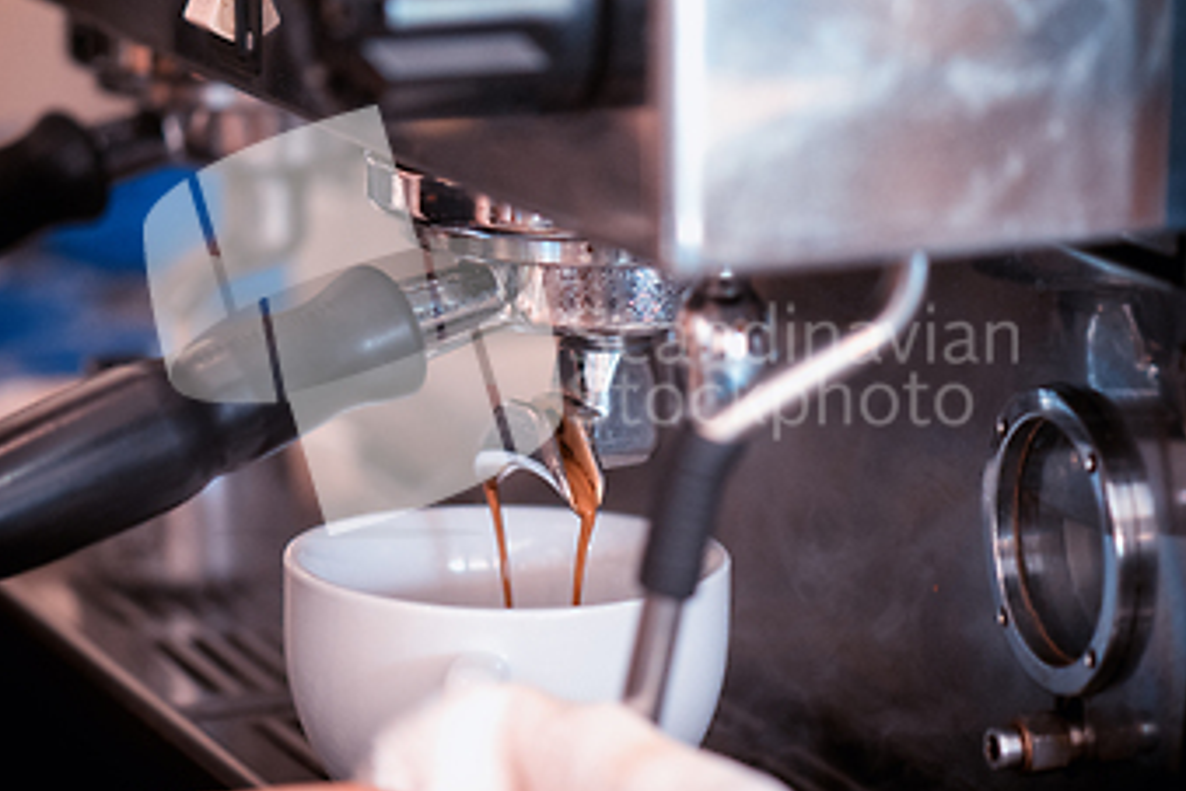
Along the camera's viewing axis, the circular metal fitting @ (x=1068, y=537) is 51 cm out.
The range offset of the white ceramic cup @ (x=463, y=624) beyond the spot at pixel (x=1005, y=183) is 12 cm.
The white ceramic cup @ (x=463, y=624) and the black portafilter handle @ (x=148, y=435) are 9 cm apart.
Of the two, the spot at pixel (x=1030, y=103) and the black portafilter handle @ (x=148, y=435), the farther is the black portafilter handle @ (x=148, y=435).
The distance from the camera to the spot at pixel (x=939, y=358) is 56 cm.
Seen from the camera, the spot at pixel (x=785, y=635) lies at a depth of 62 cm.
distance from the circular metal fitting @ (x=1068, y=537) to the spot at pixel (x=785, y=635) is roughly 13 cm
